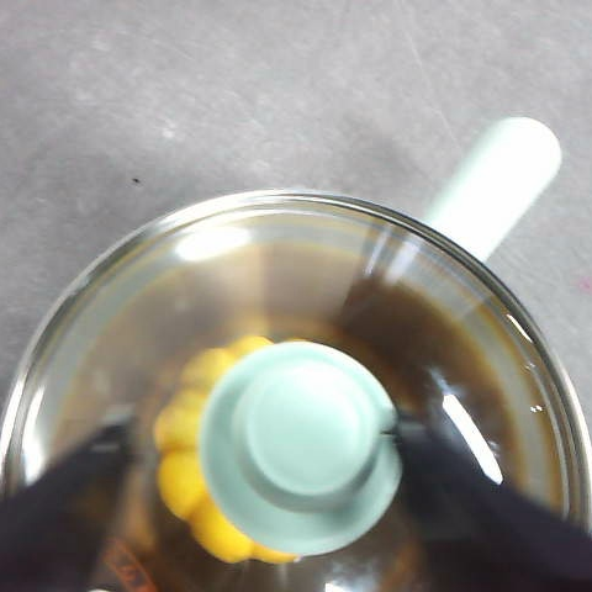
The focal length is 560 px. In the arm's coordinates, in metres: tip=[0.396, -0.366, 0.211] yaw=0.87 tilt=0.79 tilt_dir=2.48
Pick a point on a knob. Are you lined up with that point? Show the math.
Knob: pixel (302, 444)
Spot straight below the gripper: (267, 431)
Offset right in the picture ≈ 0.007 m
Offset up in the picture ≈ -0.004 m
Picture right, in the arm's axes = (cos(yaw), sin(yaw)) = (cos(0.87), sin(0.87)) = (0.645, 0.764)
Picture up, in the arm's axes = (-sin(yaw), cos(yaw)) = (-0.764, 0.645)
Move = offset right × picture right + offset up × picture up = 0.007 × (0.645, 0.764) + (-0.004) × (-0.764, 0.645) = (0.008, 0.003) m
New position = tip + move = (0.396, -0.366) + (0.008, 0.003) = (0.404, -0.363) m
Distance to move = √(0.008² + 0.003²) = 0.009 m
Lined up (within 0.02 m)? 0.009 < 0.02, so yes
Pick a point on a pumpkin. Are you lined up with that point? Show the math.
Pumpkin: pixel (181, 475)
Spot straight below the gripper: (267, 431)
Offset right in the picture ≈ -0.025 m
Offset up in the picture ≈ -0.005 m
Picture right, in the arm's axes = (cos(yaw), sin(yaw)) = (cos(0.87), sin(0.87)) = (0.645, 0.764)
Picture up, in the arm's axes = (-sin(yaw), cos(yaw)) = (-0.764, 0.645)
Move = offset right × picture right + offset up × picture up = -0.025 × (0.645, 0.764) + (-0.005) × (-0.764, 0.645) = (-0.012, -0.022) m
New position = tip + move = (0.396, -0.366) + (-0.012, -0.022) = (0.384, -0.388) m
Distance to move = √((-0.012)² + (-0.022)²) = 0.025 m
Lined up (within 0.02 m)? 0.025 ≥ 0.02, so no
